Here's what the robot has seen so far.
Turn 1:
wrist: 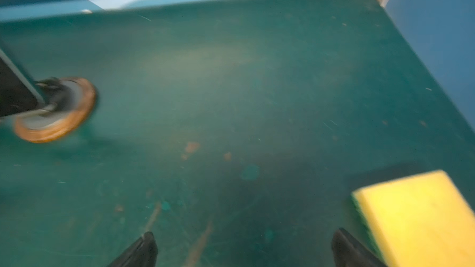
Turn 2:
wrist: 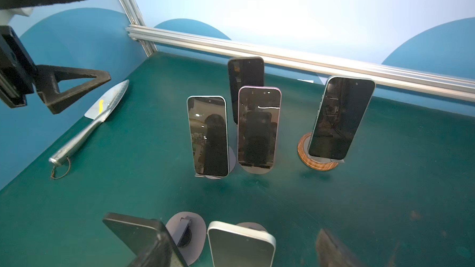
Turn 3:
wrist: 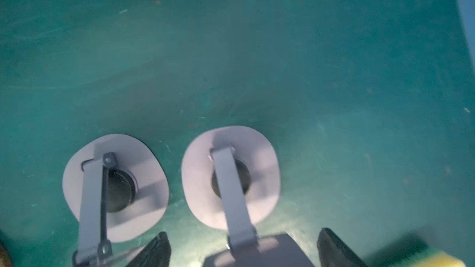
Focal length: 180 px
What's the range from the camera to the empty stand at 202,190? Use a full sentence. From the lens, the empty stand at 202,190 is about 6.0 inches away.
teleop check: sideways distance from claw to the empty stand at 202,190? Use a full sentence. I need to move sideways to line up with the empty stand at 202,190, and the move is 1.2 inches to the left.
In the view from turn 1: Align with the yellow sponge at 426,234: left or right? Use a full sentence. To grasp the yellow sponge at 426,234, the jaws have to slide right.
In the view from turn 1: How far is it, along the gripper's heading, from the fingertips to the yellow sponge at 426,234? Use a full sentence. Projected onto the approach axis, the distance from the fingertips to the yellow sponge at 426,234 comes to 0.9 inches.
